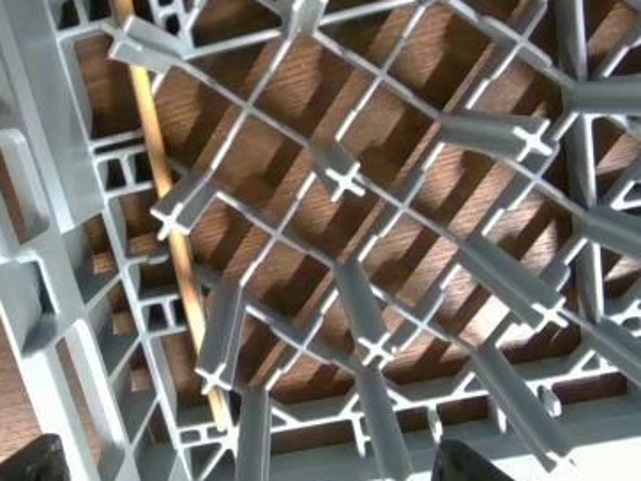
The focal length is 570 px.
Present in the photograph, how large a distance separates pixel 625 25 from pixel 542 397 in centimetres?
16.3

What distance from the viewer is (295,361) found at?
257mm

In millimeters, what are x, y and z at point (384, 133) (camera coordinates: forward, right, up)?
(258, 27, 46)

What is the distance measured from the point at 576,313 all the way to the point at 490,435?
0.229ft

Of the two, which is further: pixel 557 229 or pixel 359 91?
pixel 557 229

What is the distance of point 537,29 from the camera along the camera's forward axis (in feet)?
0.803

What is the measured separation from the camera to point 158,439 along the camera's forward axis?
0.906 feet

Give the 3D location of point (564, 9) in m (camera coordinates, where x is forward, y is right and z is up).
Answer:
(0.237, 0.092, 0.089)

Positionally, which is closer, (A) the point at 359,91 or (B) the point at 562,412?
(A) the point at 359,91

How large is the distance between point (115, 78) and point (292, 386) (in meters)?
0.168

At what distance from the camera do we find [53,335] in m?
0.176

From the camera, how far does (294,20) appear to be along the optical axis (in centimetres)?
17.3

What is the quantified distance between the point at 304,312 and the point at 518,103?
5.17 inches

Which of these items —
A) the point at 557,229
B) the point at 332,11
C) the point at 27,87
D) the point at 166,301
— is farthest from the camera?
the point at 557,229

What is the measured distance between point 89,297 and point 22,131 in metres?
0.069

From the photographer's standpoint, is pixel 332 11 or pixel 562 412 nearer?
pixel 332 11

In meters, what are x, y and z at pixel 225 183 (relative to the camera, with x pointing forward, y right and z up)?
(0.259, -0.044, 0.026)

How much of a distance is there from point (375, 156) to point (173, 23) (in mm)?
103

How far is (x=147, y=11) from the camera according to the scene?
0.229 meters

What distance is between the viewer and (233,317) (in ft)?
0.709

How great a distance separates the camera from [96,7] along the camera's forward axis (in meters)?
0.227

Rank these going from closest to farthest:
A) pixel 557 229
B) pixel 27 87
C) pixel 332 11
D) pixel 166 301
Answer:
pixel 27 87 → pixel 332 11 → pixel 166 301 → pixel 557 229

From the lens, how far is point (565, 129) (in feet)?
0.814
